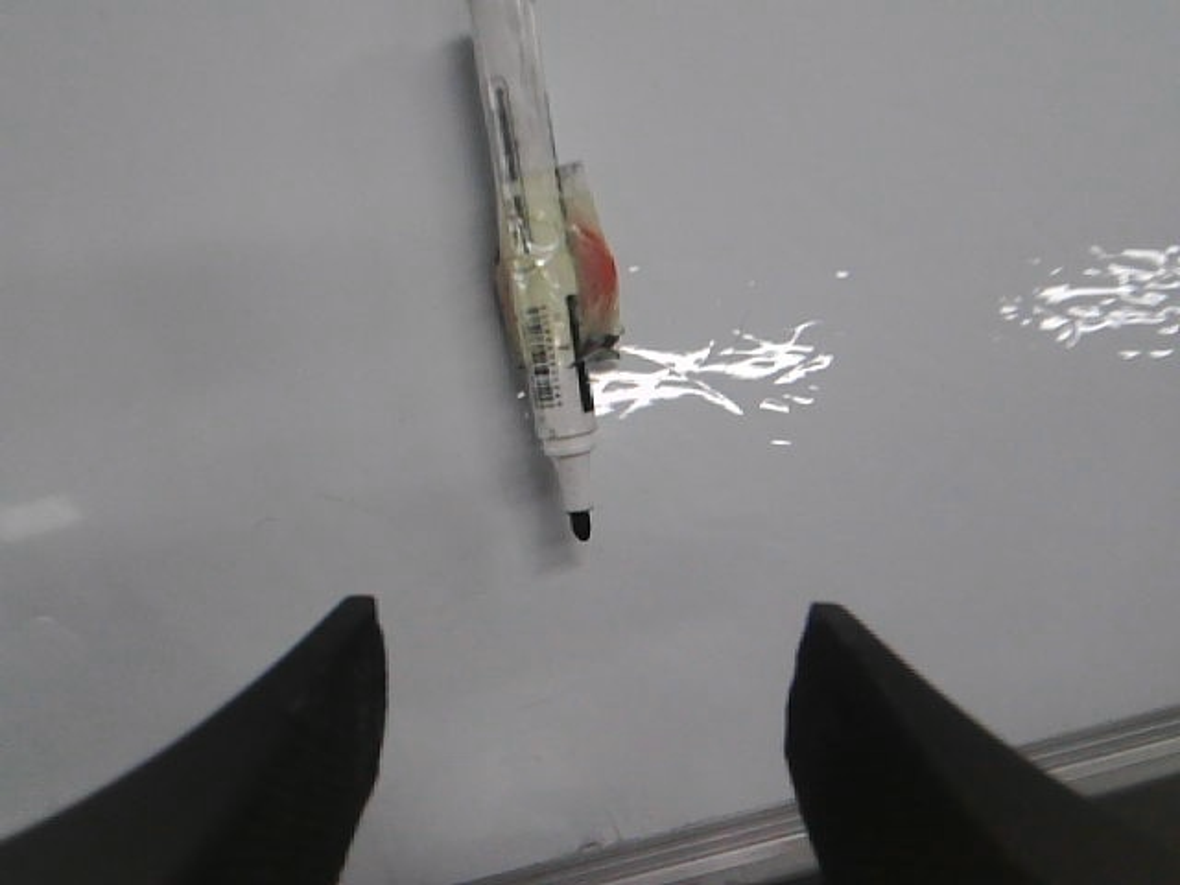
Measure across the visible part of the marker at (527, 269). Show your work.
Real span: about 1.8 cm
Endpoints: (498, 273), (574, 264)
Apparent span = sqrt((574 - 498)^2 + (273 - 264)^2) = 77 px
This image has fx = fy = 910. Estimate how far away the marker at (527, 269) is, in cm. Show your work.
Distance from the camera = focal length * real span / apparent span = 910 * 1.8 / 77 = 21.3 cm
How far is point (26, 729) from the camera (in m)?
0.223
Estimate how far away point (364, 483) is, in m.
0.228
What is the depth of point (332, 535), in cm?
22.8
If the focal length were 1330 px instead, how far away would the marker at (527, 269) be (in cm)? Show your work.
Distance from the camera = focal length * real span / apparent span = 1330 * 1.8 / 77 = 31.1 cm
